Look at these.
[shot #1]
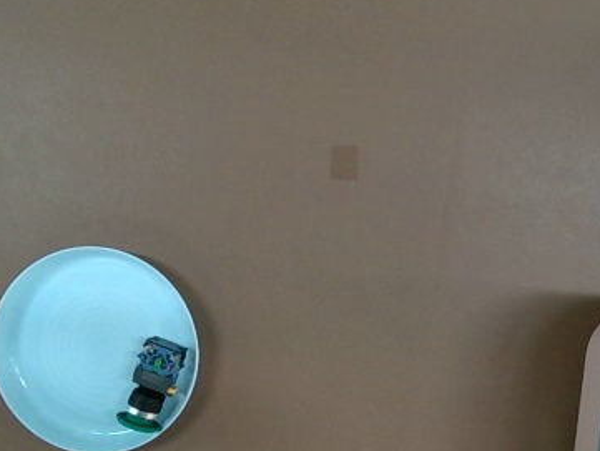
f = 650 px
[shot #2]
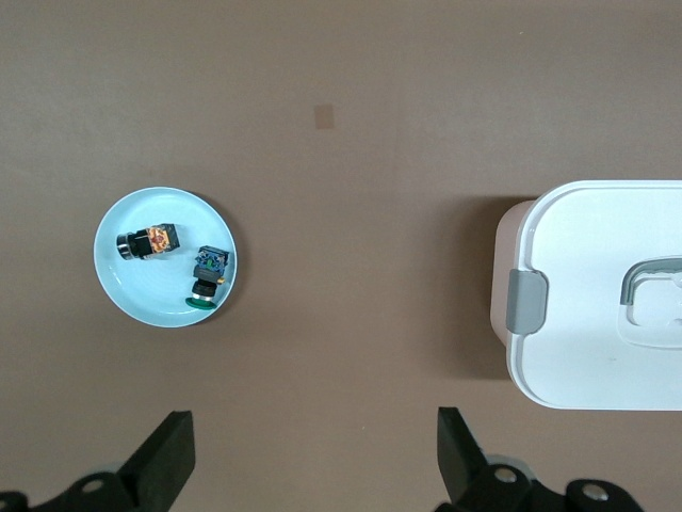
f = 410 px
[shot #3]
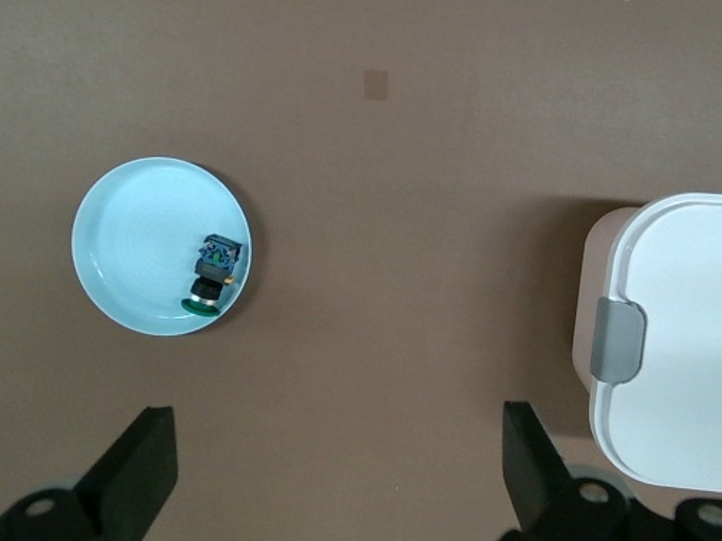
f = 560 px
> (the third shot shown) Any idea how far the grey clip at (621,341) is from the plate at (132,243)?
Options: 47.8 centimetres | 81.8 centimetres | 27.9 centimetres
47.8 centimetres
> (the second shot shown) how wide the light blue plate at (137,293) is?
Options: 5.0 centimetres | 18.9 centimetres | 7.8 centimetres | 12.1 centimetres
18.9 centimetres
